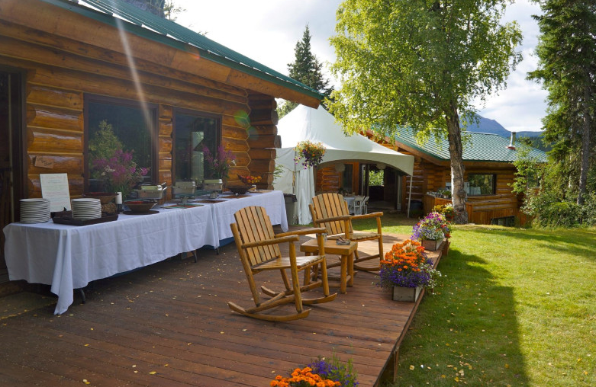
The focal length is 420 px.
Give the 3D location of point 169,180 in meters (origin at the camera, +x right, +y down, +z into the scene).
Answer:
(-1.91, -0.20, 6.28)

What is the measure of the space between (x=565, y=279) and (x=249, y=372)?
4775 mm

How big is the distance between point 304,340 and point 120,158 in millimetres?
3251

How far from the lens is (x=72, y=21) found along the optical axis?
3534 millimetres

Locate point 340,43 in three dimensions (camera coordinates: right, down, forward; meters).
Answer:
(1.26, -4.45, 12.40)

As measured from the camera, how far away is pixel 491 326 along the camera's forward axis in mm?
3872

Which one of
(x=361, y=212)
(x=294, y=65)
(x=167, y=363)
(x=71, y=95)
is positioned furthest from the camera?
(x=294, y=65)

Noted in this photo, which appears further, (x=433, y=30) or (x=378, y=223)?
(x=433, y=30)

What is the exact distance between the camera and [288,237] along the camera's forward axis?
3.22m

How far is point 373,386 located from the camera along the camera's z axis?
7.58 feet

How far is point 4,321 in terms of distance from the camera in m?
3.30

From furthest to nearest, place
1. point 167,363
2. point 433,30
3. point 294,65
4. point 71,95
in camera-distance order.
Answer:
point 294,65
point 433,30
point 71,95
point 167,363

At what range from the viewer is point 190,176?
686 centimetres

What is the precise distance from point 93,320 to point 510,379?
3.16m

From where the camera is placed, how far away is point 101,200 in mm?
4373

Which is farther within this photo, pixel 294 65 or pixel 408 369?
pixel 294 65

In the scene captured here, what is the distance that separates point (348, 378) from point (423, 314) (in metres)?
2.34

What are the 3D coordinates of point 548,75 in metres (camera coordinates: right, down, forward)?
(7.90, -3.75, 13.25)

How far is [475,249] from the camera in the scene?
24.1 ft

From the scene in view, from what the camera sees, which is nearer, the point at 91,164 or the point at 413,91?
the point at 91,164

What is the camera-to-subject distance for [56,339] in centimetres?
300

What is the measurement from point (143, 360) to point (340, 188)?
1349 cm

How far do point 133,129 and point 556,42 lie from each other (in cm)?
1309
